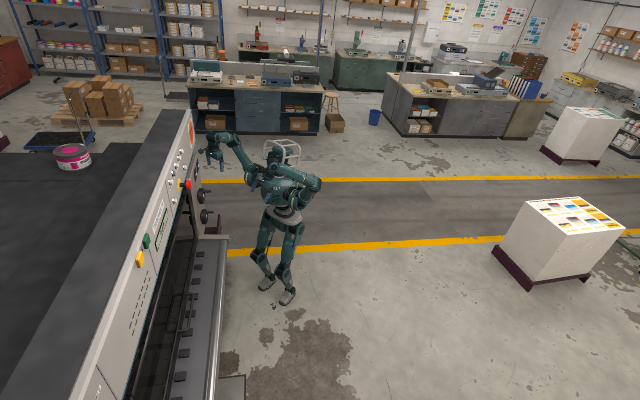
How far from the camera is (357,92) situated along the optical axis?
8.36m

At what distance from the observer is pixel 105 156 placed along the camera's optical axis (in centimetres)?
156.2

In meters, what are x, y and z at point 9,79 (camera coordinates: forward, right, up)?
(6.027, -5.766, 2.238)

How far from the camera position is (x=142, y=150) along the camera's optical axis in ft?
4.21

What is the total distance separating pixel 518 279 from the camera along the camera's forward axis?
3.48 m

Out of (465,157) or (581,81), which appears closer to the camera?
(465,157)

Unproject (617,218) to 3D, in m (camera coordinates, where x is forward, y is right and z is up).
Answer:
(4.727, 4.334, -0.269)

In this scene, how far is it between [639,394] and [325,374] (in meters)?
2.56

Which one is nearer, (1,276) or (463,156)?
(1,276)

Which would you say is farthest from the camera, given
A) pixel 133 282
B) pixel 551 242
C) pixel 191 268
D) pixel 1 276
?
pixel 551 242

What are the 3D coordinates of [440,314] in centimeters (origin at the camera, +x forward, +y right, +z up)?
(306.2, 113.7, -108.0)

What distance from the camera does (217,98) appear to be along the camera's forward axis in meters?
5.77

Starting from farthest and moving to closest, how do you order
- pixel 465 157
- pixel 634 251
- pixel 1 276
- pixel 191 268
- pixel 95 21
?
1. pixel 95 21
2. pixel 465 157
3. pixel 634 251
4. pixel 191 268
5. pixel 1 276

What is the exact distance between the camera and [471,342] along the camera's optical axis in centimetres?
285.5

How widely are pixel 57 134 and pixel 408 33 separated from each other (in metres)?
7.86

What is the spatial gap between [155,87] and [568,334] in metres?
8.19

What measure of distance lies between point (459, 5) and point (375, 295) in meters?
8.26

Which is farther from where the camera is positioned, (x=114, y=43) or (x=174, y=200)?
(x=114, y=43)

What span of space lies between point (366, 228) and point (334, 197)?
0.71m

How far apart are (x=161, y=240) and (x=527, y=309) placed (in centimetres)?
348.2

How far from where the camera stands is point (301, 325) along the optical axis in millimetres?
2825

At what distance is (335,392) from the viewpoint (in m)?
2.41

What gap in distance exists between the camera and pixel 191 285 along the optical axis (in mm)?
1548
